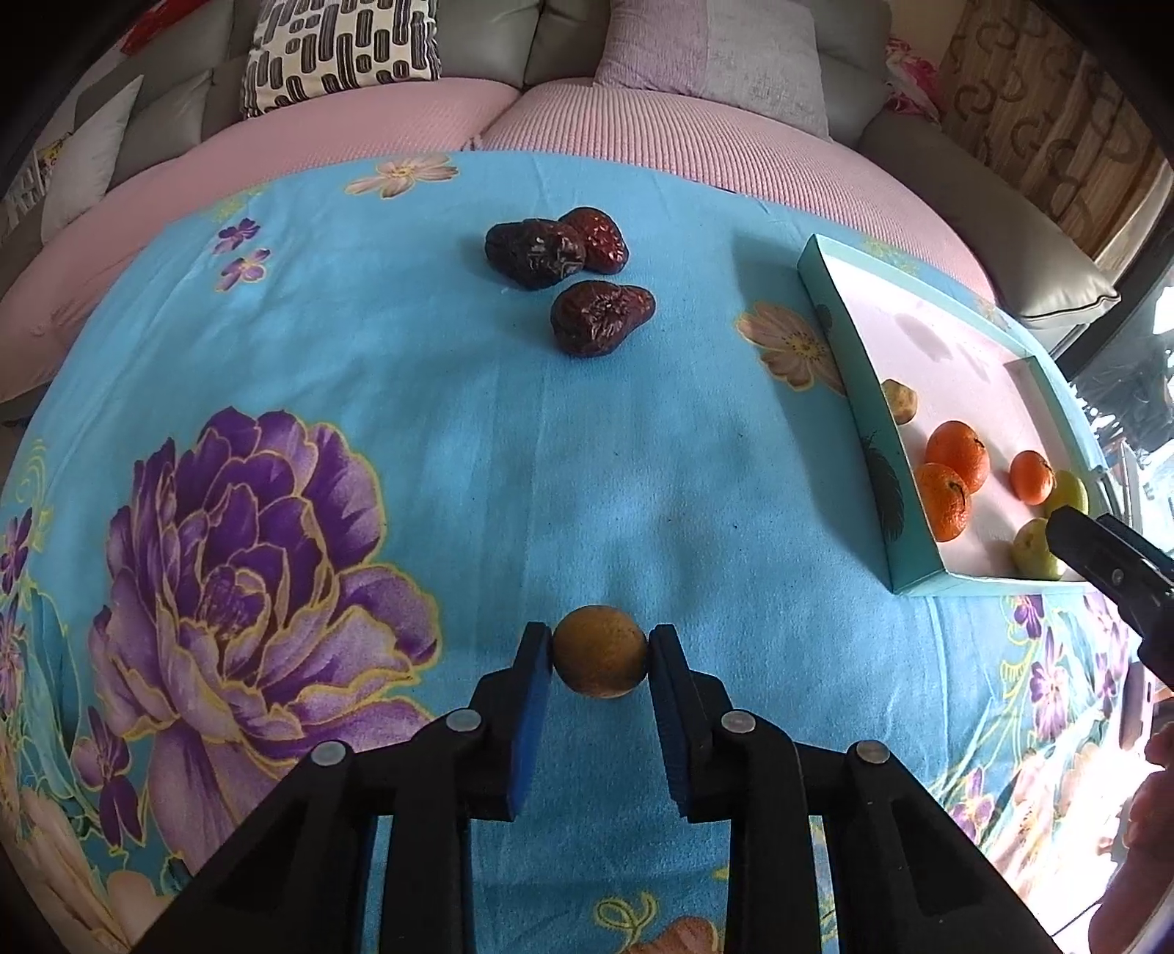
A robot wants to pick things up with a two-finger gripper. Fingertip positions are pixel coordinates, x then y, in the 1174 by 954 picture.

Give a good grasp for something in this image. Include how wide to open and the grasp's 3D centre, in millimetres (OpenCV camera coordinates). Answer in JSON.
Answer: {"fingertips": [[524, 317], [680, 329]], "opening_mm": 71, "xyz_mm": [4, -88, 188]}

